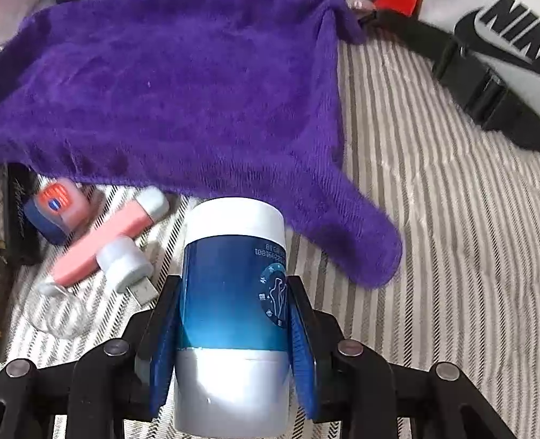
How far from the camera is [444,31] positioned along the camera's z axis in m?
0.244

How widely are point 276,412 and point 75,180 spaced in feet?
0.589

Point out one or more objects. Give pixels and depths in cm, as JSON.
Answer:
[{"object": "small white USB light", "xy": [125, 261], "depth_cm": 14.1}]

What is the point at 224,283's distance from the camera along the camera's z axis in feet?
0.303

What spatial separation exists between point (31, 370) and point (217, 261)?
0.199ft

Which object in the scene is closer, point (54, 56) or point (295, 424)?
point (295, 424)

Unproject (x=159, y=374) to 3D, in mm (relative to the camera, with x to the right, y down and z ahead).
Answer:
(-25, 37, 69)

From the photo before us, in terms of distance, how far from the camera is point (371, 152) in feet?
0.670

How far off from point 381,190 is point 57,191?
19.1cm

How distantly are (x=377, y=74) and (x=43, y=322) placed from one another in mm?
297

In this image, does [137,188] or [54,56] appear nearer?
[137,188]

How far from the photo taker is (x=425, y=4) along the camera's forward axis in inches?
10.05

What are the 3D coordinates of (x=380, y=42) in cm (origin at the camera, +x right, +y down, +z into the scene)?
(11.2, -16.9, 27.6)

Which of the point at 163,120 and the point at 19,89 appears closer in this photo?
the point at 163,120

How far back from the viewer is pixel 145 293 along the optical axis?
147mm

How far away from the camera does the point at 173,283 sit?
0.103m

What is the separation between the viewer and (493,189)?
0.194m

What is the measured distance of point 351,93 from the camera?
0.765 feet
